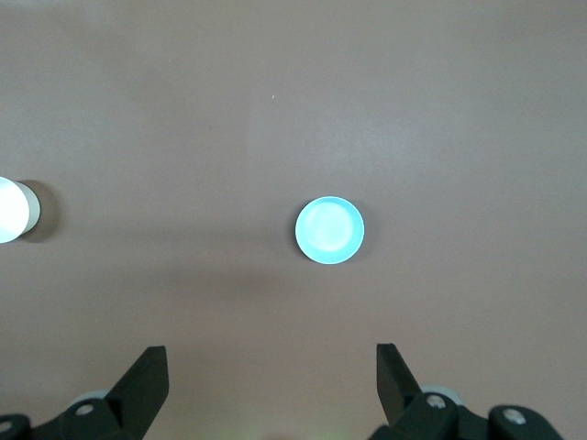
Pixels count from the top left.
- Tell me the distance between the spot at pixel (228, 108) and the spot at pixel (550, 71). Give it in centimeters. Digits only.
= 57.8
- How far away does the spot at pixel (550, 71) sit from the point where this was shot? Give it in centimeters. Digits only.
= 62.4
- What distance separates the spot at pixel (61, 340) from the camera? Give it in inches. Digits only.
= 27.8
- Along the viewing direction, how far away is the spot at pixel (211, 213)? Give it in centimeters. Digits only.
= 67.0
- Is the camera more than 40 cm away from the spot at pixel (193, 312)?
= yes
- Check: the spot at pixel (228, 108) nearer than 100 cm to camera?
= yes
